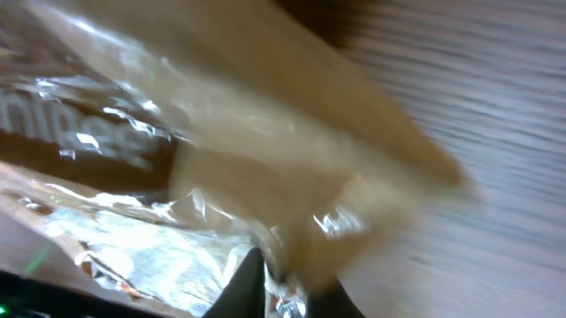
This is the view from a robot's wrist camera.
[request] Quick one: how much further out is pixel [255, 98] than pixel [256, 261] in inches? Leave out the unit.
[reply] 1.0
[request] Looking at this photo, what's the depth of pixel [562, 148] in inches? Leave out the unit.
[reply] 3.0
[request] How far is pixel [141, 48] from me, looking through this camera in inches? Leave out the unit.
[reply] 4.1
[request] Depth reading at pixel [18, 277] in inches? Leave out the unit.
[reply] 13.2
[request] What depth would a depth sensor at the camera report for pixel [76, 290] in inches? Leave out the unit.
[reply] 13.0
